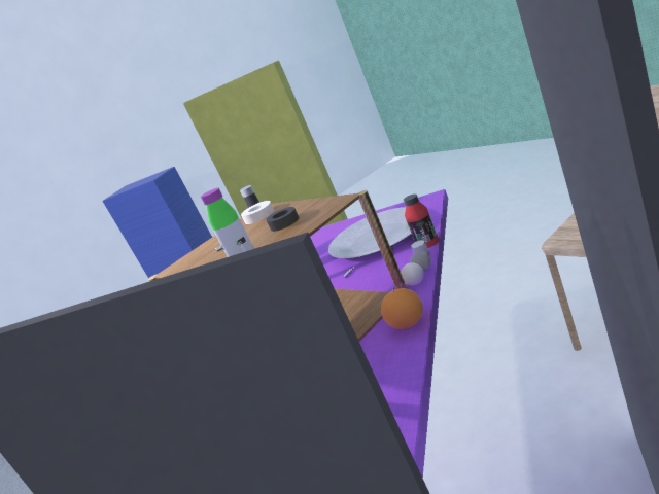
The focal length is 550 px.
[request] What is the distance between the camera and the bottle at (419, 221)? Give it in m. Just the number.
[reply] 1.15
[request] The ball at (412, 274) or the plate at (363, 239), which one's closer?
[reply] ball
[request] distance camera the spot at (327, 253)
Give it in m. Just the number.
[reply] 1.39
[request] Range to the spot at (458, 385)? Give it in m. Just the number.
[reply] 2.22
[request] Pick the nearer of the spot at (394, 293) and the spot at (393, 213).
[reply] spot at (394, 293)
